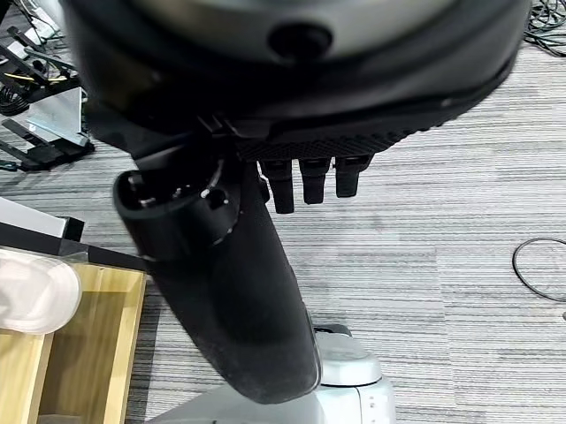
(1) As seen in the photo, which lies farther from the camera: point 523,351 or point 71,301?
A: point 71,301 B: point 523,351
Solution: B
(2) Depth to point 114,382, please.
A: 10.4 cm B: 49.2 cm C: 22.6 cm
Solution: B
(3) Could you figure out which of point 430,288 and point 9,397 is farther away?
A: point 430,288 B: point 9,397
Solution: A
